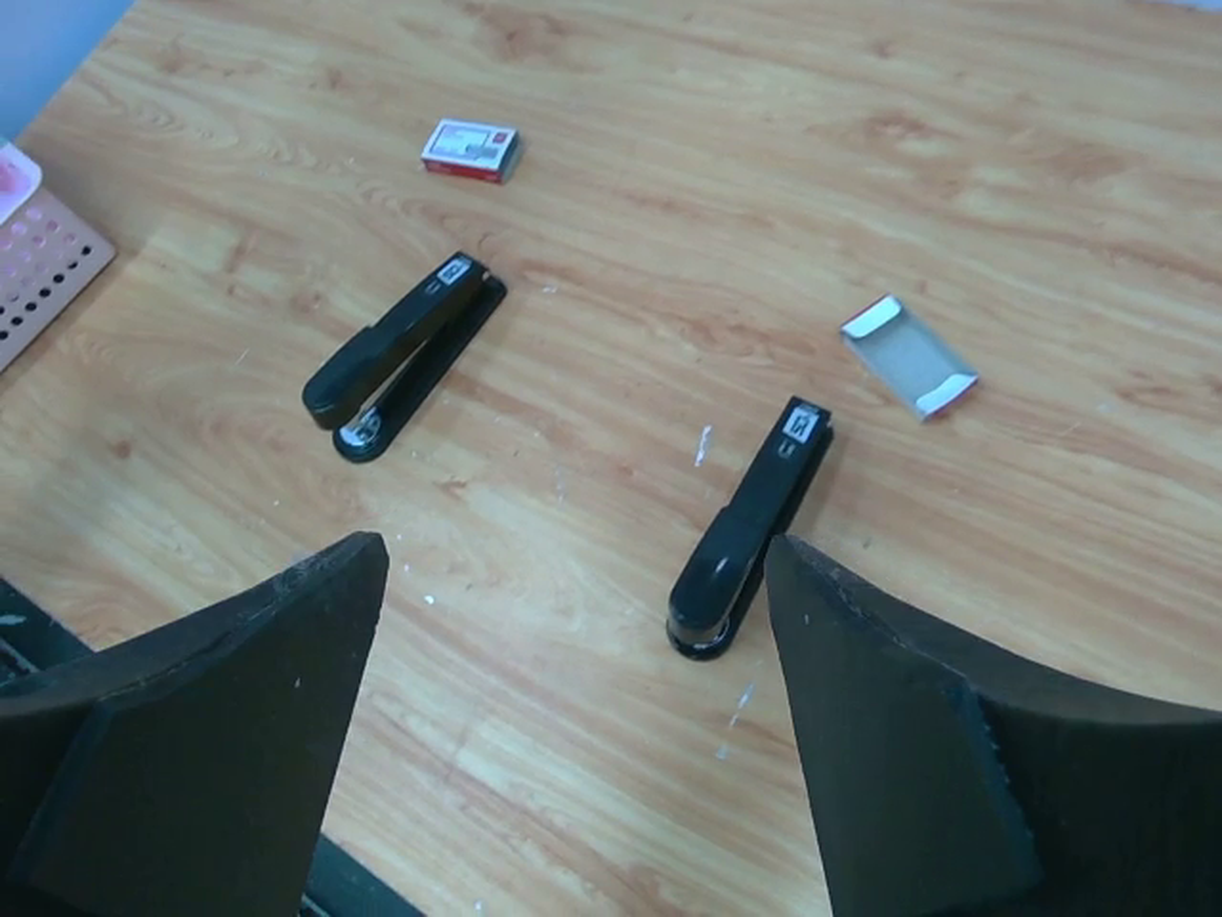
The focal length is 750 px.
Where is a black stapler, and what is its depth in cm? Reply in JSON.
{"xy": [396, 358], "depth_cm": 45.9}
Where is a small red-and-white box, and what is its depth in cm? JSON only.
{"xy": [472, 151], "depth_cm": 54.6}
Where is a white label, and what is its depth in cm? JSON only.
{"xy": [804, 419], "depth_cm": 39.8}
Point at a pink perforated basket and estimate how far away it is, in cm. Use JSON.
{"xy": [52, 253], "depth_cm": 56.4}
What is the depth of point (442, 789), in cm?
40.3
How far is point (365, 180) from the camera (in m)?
0.58
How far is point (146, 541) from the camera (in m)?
0.50
